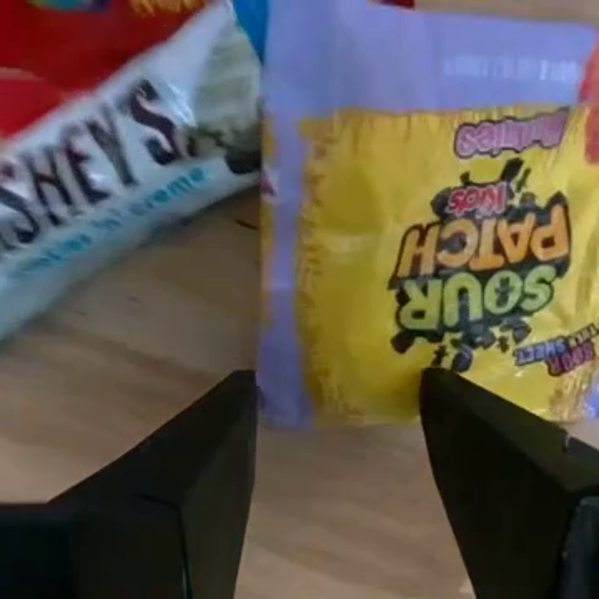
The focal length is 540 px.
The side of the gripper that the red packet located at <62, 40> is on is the left.
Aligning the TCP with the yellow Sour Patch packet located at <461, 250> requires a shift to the right.
